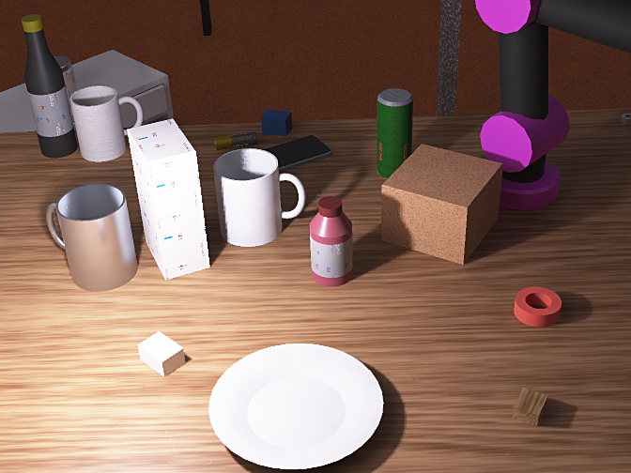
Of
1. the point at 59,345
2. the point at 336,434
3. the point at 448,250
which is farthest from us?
the point at 448,250

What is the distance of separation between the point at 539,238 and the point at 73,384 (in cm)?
65.4

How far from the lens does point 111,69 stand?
2.419 metres

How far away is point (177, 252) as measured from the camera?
1.243 m

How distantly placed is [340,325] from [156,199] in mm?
282

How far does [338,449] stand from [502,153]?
0.545m

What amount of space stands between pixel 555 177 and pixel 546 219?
0.068 metres

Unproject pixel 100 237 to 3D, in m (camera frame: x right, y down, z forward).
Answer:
(-0.275, 0.002, 1.197)

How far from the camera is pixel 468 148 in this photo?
151.9 cm

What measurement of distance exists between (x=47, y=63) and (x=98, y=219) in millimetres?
400

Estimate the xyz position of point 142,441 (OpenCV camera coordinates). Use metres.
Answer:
(-0.190, 0.225, 1.023)

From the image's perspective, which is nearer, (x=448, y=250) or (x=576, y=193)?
(x=448, y=250)

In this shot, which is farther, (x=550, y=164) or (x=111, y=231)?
(x=550, y=164)

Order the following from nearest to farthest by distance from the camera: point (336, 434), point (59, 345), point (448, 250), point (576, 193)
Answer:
point (336, 434) < point (59, 345) < point (448, 250) < point (576, 193)

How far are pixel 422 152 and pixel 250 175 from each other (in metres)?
0.247

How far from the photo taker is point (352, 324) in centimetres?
117.3

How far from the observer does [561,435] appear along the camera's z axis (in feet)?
3.322

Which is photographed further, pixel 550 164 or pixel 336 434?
pixel 550 164

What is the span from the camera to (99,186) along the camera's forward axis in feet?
4.103

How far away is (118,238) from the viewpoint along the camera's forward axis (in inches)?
47.83

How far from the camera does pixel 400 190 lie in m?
1.254

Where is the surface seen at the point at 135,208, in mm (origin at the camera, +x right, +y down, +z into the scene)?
(-270, -42, 1406)

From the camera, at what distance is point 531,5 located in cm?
119.9
